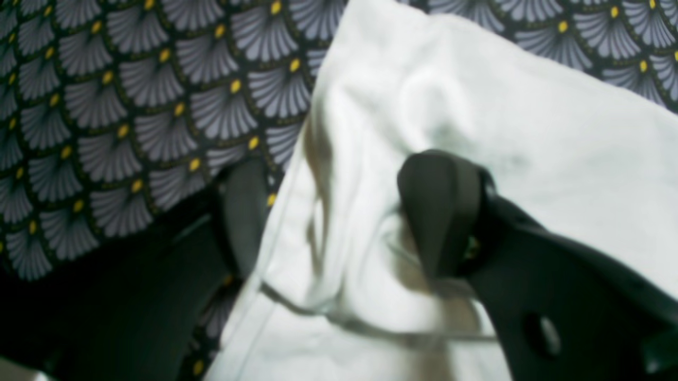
**Question:** Estimate depth: point x=386, y=213. (Unit: centimetres) No need to be exact.
**Answer:** 11

**Question:** Would you say point x=191, y=42 is behind point x=428, y=302, depth-wise, from the camera's view?
**Answer:** yes

**Question:** Point x=503, y=102 from point x=191, y=42, distance? (Unit: centimetres) No need to be exact.
**Answer:** 14

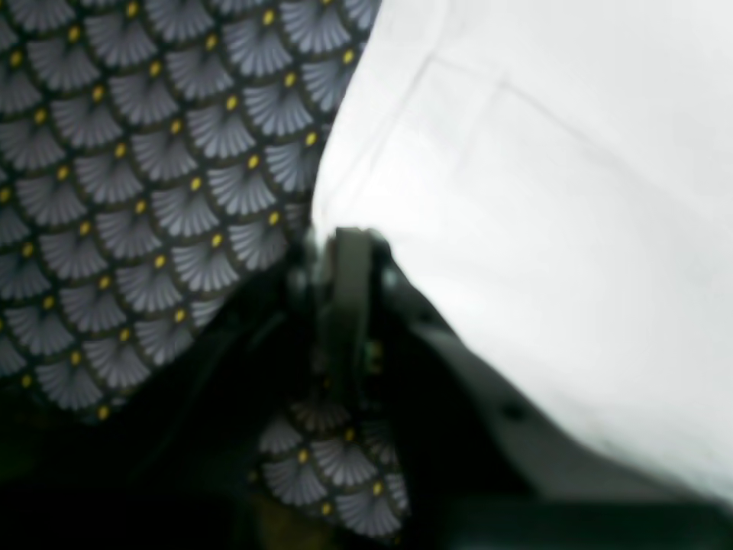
**Question:** Estimate depth: point x=479, y=233. (Unit: centimetres) No need to be exact.
**Answer:** 19

**Question:** Point x=709, y=167 from point x=322, y=113, distance? (Unit: centimetres) No need to be exact.
**Answer:** 17

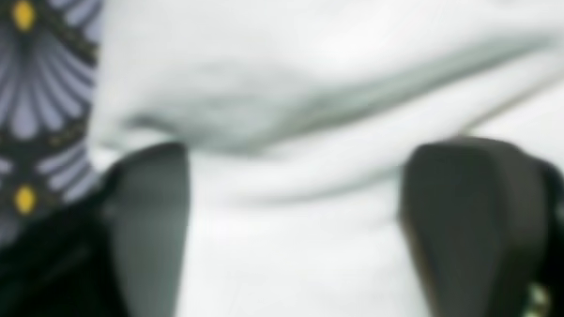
**Question:** Estimate depth: point x=86, y=173. (Unit: centimetres) No need to be exact.
**Answer:** 11

**Question:** Point x=317, y=271 from point x=10, y=12, distance? (Unit: centimetres) No need to be exact.
**Answer:** 8

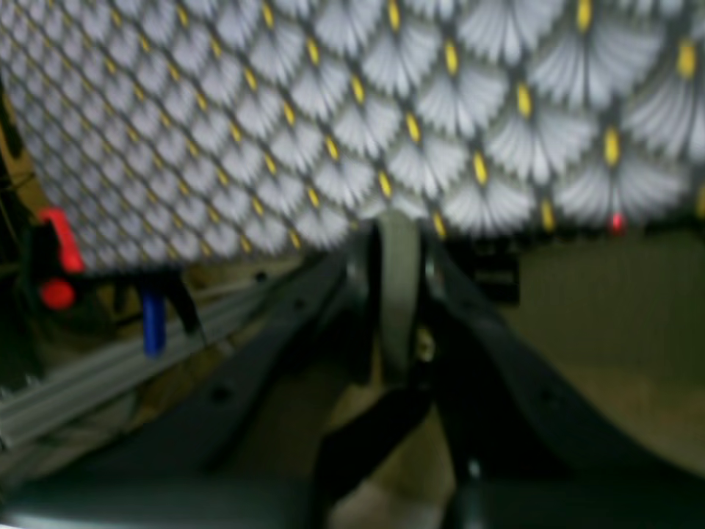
**Question:** Estimate depth: point x=95, y=34. (Unit: centimetres) No need to be exact.
**Answer:** 26

**Question:** Point x=518, y=41 from point x=476, y=304, distance? (Unit: centimetres) No need to be exact.
**Answer:** 9

